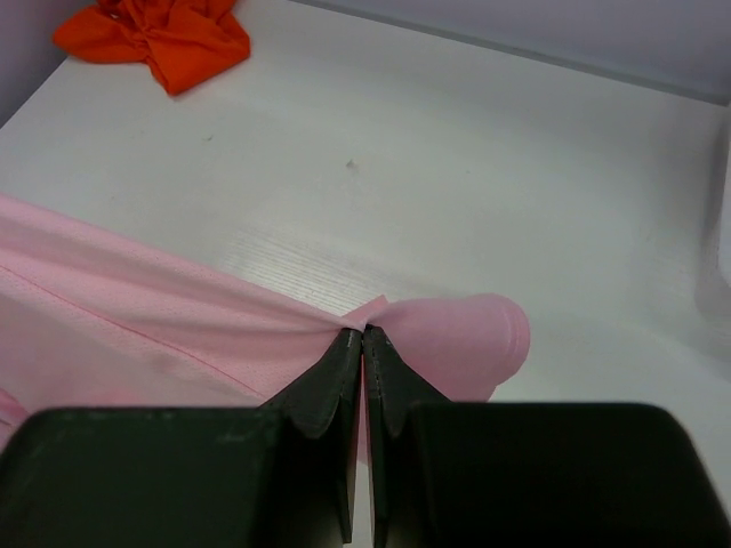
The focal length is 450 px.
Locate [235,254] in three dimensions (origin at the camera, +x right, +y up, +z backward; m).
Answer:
(-0.142, 0.021, -0.510)

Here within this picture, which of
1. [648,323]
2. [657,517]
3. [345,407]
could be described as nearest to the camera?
[657,517]

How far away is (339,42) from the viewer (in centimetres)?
64.7

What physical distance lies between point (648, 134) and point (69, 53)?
79.7 cm

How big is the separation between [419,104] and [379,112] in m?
0.05

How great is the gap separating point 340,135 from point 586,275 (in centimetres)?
33.5

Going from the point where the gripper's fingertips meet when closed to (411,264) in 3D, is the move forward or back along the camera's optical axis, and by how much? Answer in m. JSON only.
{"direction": "forward", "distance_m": 0.344}

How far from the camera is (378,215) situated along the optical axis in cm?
52.2

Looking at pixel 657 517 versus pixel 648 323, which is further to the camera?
pixel 648 323

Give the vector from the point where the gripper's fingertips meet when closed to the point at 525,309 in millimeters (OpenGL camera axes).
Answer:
(170, -18, -315)

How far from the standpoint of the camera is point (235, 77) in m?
0.63

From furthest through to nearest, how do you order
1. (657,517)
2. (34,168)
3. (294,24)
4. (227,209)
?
(294,24) > (34,168) > (227,209) > (657,517)

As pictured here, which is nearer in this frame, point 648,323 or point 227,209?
point 648,323

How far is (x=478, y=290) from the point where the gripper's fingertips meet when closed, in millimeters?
350

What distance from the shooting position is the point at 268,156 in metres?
0.56

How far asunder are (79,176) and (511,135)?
21.64 inches

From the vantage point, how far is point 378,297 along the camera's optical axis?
0.48 m

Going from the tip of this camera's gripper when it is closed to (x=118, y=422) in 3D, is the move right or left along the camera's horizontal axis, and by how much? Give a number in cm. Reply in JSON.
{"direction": "left", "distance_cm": 1.8}

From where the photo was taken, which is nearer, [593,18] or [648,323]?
[648,323]

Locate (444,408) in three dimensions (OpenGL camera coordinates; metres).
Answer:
(0.006, -0.010, -0.033)

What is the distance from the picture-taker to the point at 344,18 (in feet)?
2.19

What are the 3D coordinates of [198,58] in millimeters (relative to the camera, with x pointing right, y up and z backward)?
(-222, 290, -606)

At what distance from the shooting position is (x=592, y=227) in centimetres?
50.1

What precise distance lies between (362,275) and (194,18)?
1.432ft

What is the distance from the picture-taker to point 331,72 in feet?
2.04

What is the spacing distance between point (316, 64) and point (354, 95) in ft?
0.27

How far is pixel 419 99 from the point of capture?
1.945 feet
